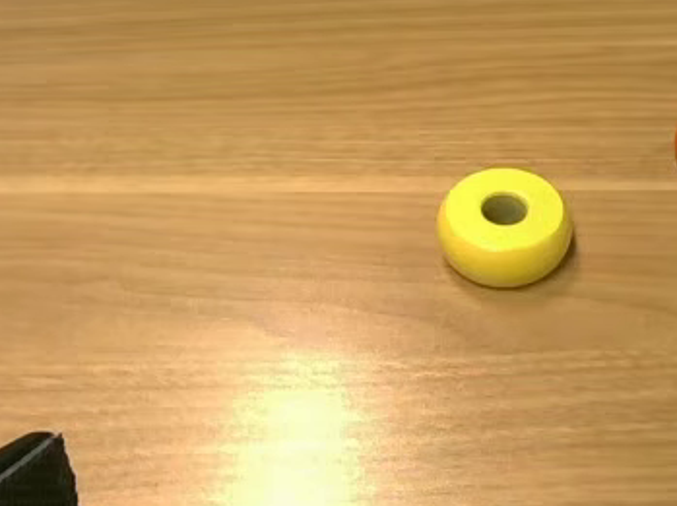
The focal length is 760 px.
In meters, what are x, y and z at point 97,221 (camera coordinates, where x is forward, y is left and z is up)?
(0.319, 0.096, 0.013)

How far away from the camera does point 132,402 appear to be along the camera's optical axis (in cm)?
25.7

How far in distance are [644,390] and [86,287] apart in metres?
0.20

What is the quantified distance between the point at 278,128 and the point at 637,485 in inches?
8.48

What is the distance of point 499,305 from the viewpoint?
263mm

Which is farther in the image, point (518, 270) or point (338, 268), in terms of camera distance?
point (338, 268)

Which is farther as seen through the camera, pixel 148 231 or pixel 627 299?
pixel 148 231

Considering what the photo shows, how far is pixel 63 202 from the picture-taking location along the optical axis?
0.33 m

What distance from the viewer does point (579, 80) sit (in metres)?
0.35

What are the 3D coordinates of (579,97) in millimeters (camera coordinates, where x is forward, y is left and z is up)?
(338, -111, 72)

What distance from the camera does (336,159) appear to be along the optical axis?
0.33m

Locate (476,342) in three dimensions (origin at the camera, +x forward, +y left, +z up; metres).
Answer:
(0.254, -0.046, -0.030)

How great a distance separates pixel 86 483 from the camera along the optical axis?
0.784ft

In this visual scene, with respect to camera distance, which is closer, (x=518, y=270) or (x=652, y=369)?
(x=652, y=369)

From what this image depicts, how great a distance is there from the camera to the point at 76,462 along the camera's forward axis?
0.802ft

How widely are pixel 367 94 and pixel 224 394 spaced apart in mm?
169

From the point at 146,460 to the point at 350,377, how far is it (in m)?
0.07

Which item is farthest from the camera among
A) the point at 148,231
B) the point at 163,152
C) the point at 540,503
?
the point at 163,152

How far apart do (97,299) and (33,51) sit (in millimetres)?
196

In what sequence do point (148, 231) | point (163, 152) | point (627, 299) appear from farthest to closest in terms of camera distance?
point (163, 152)
point (148, 231)
point (627, 299)

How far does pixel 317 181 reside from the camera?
1.050 ft

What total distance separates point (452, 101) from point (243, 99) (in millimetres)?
100

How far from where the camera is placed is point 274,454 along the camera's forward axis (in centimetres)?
23.6
